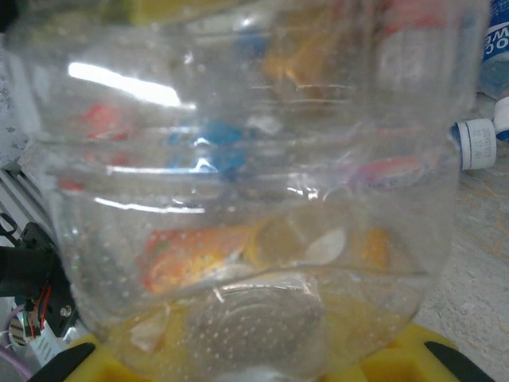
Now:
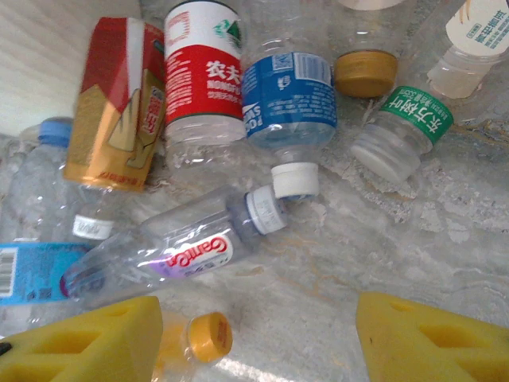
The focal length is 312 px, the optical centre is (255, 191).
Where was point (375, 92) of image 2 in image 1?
out of view
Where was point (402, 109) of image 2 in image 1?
out of view
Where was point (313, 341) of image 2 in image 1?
[478, 299]
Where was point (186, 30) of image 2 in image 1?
out of view
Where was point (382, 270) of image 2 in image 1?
out of view
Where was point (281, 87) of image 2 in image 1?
out of view
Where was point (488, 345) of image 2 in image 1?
on the gripper
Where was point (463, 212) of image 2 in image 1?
out of view
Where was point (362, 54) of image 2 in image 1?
out of view
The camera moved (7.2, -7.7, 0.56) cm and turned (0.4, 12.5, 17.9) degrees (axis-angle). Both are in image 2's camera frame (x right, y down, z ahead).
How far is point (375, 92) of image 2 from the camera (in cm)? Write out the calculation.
Match in image 1: out of view, so can't triangulate
Depth: about 21.7 cm
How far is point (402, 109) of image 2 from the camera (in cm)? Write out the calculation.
Match in image 1: out of view, so can't triangulate
Depth: about 17.9 cm
